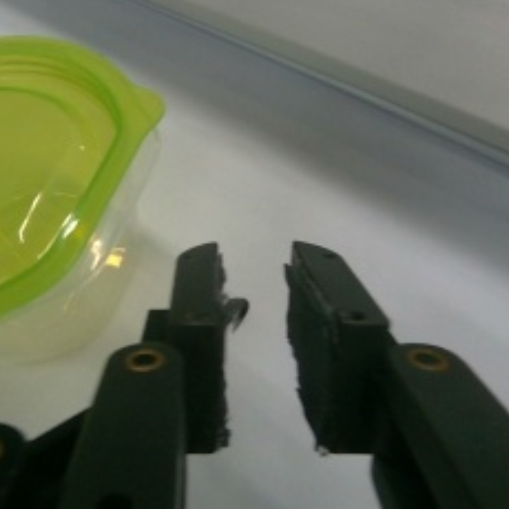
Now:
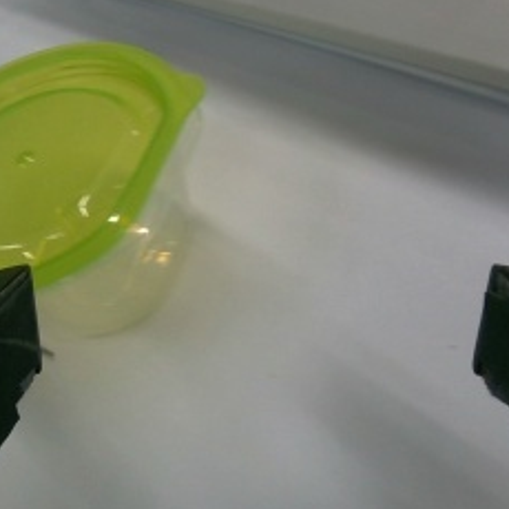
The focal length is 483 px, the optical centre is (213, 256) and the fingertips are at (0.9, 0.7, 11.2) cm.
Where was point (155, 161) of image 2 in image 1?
[105, 184]
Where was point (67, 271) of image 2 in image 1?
[12, 304]
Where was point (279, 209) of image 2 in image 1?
[233, 233]
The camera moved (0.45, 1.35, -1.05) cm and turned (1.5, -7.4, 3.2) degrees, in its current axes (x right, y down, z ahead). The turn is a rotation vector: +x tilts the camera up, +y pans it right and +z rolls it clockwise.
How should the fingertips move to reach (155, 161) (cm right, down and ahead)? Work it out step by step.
Same point in image 1: (105, 184)
Lens distortion: small
Corrected for the turn = (105, 184) rotated by (-1.5, 7.4, -3.2) degrees = (166, 202)
Shift in y = 202 - 161 = 41 px
Pixels from centre = 202 - 256 = -54 px
Depth = (focal length * move down - pixels from centre * move ahead) / shift = (483 * 1.35 - (-54) * (-1.05)) / 41 = (652.05 - 56.7) / 41 = 595.35 / 41 = 14.5 cm
Right of the camera = (x - centre x) * depth / focal length = (155 - 213) * 14.5 / 483 = -1.7 cm
Down from the camera = (y - centre y) * depth / focal length = (161 - 256) * 14.5 / 483 = -2.9 cm
Offset = (right, down, depth) - fingertips = (-1.7, -2.9, 14.5) - (0.9, 0.7, 11.2) = (-2.6, -3.6, 3.3) cm
Is that point where the fingertips would close? no
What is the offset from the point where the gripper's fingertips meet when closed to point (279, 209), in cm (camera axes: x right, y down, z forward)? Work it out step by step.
Same point in image 1: (233, 233)
Lens distortion: small
Corrected for the turn = (233, 233) rotated by (-1.5, 7.4, -3.2) degrees = (295, 243)
Shift in y = 243 - 209 = 34 px
Pixels from centre = 243 - 256 = -13 px
Depth = (focal length * move down - pixels from centre * move ahead) / shift = (483 * 1.35 - (-13) * (-1.05)) / 34 = (652.05 - 13.65) / 34 = 638.4 / 34 = 18.8 cm
Right of the camera = (x - centre x) * depth / focal length = (279 - 213) * 18.8 / 483 = 2.6 cm
Down from the camera = (y - centre y) * depth / focal length = (209 - 256) * 18.8 / 483 = -1.8 cm
Offset = (right, down, depth) - fingertips = (2.6, -1.8, 18.8) - (0.9, 0.7, 11.2) = (1.7, -2.5, 7.6) cm
Is that point where the fingertips would close? no
